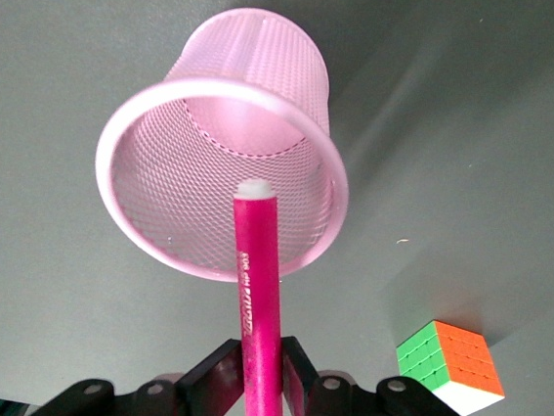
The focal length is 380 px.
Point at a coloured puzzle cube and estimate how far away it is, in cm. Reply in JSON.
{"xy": [449, 365], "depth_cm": 31.9}
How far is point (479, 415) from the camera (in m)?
0.490
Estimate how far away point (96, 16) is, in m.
0.186
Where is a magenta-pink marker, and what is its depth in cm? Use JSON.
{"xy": [261, 302], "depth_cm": 13.4}
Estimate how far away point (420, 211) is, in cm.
26.2
